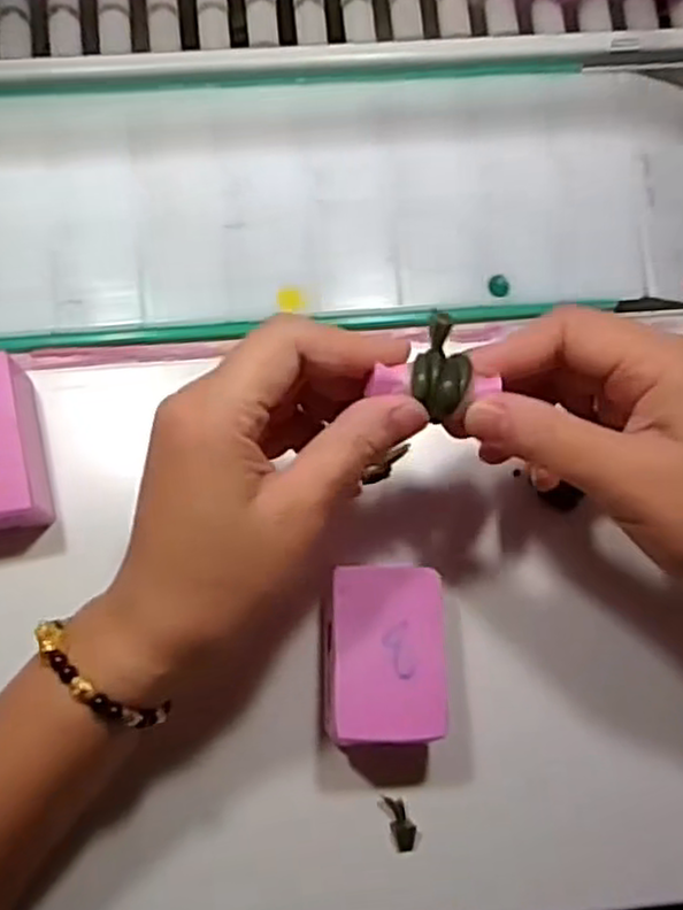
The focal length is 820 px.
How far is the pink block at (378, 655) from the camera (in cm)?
33.4
